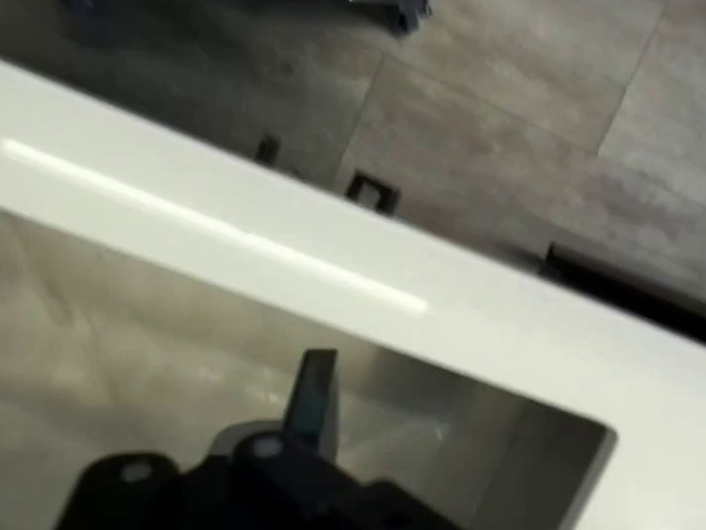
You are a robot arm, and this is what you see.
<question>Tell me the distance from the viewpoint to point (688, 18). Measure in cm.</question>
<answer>142.8</answer>
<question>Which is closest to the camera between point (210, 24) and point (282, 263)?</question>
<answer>point (282, 263)</answer>
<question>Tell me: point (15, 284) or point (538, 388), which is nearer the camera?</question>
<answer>point (538, 388)</answer>
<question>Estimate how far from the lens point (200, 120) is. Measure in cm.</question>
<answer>136.1</answer>
